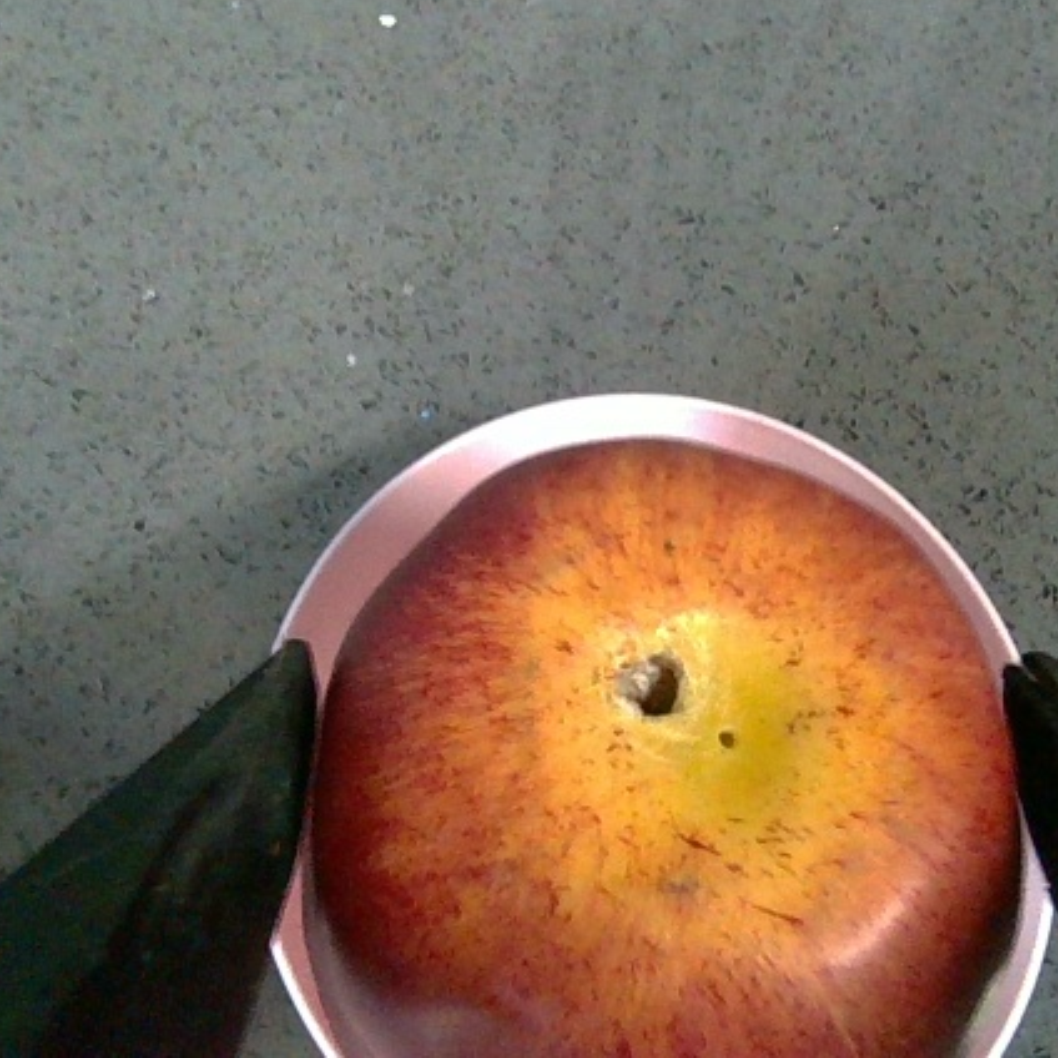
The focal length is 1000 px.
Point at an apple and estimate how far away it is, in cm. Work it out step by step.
Location: (664, 784)
Edge pixels: (318, 748), (1011, 748)
Apparent size = 1011 - 318 = 693 px
Actual size ≈ 6.2 cm
Depth = focal length * actual size / apparent size = 1000 * 6.2 / 693 = 8.9 cm
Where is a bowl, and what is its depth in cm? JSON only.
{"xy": [407, 507], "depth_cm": 16.4}
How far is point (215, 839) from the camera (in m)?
0.076
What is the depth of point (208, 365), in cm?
22.5
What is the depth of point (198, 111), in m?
0.259
